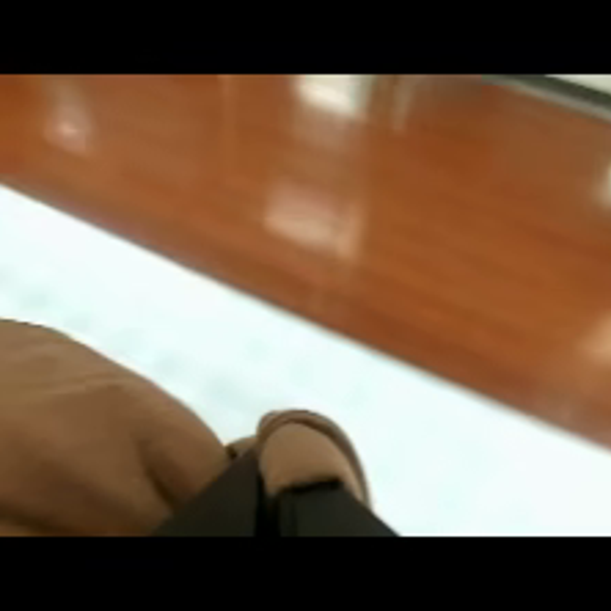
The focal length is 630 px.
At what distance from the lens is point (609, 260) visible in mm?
764

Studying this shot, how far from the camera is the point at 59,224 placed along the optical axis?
3.092 feet

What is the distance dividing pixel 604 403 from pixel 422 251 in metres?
0.278

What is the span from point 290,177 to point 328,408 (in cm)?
31.2

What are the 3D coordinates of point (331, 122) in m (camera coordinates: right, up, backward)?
(0.033, 0.239, -0.842)

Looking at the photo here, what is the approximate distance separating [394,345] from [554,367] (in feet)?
0.622

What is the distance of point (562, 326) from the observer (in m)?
0.774

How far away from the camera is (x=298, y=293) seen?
33.41 inches

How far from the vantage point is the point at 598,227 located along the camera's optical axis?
2.519 ft

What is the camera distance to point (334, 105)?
0.841 meters

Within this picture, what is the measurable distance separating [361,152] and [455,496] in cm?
44.1

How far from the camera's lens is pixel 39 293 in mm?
870

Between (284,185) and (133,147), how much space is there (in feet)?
0.779

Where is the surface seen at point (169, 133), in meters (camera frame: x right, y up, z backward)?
(-0.193, 0.244, -0.898)

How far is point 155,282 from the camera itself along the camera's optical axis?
89.0 cm

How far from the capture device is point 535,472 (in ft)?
2.459

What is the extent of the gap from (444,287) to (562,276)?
0.443 feet

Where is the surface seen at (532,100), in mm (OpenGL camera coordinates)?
(268, 243, -786)
